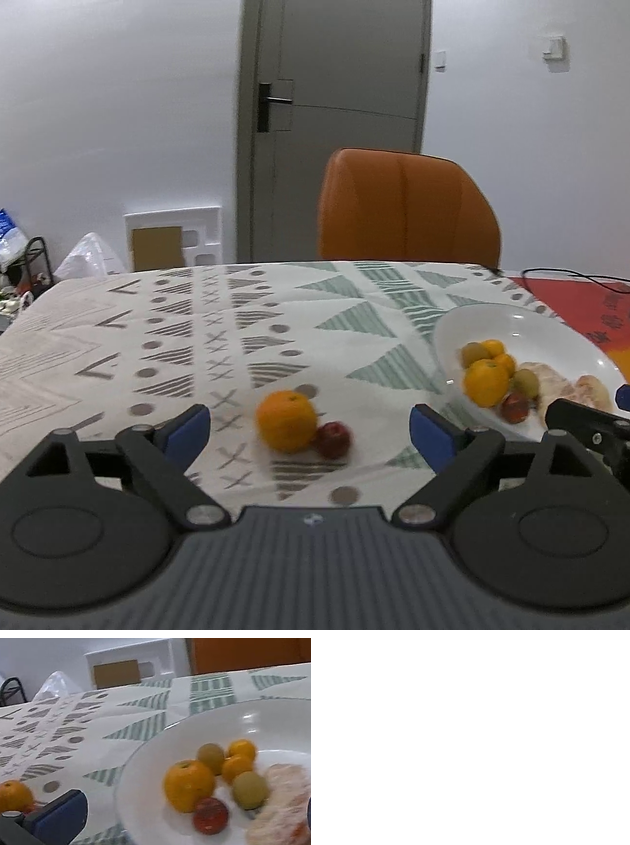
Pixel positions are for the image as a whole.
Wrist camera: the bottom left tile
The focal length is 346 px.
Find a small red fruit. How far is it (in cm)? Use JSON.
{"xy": [210, 815], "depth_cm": 21.8}
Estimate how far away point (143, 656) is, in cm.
173.9
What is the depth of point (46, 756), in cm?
35.8
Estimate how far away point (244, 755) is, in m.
0.275
